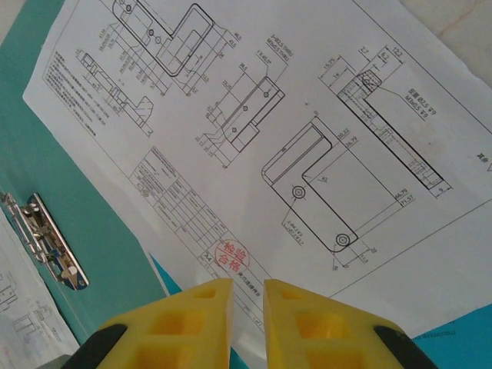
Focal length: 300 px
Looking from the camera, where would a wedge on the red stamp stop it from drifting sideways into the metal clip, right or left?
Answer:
Left.
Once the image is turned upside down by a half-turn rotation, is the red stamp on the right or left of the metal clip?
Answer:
Left.
